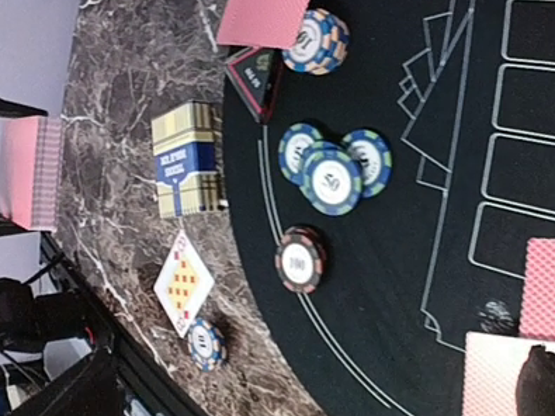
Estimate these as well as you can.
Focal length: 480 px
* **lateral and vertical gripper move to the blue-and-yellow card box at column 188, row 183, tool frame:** Left: 10 cm, down: 10 cm
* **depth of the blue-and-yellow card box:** 37 cm
